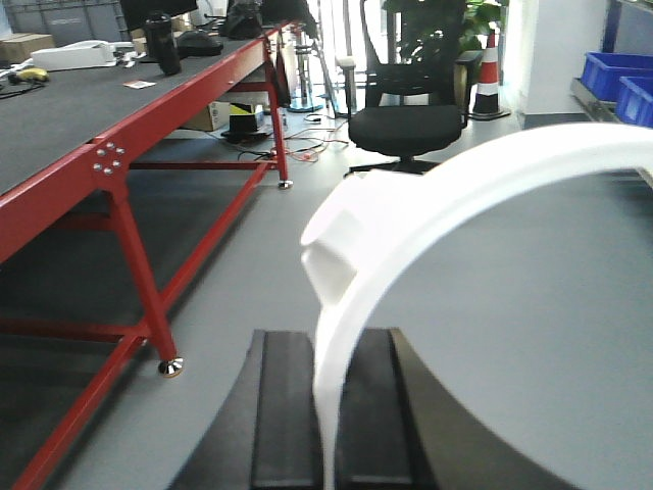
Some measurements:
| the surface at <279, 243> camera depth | 2.28 m |
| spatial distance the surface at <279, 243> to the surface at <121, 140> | 1.02 m |
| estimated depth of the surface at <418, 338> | 1.65 m |
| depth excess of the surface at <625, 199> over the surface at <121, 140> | 0.91 m |
